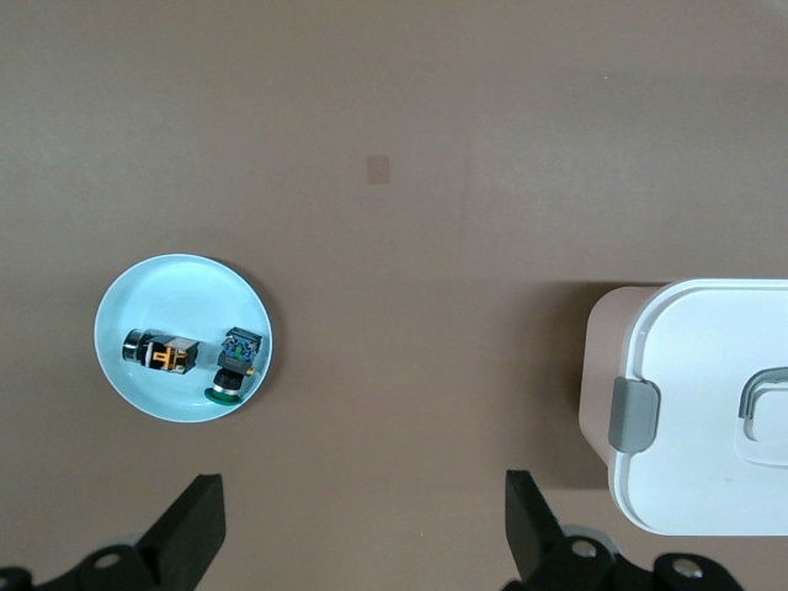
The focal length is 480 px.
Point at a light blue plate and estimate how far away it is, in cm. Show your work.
Location: (187, 296)
Endpoints: (95, 338), (271, 338)
Apparent size = 271 - 95 = 176 px
Real size ≈ 18.6 cm
Distance = focal length · real size / apparent size = 480 · 18.6 / 176 = 50.7 cm
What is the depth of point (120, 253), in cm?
50.7
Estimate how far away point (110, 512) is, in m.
0.550
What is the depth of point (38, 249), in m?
0.501
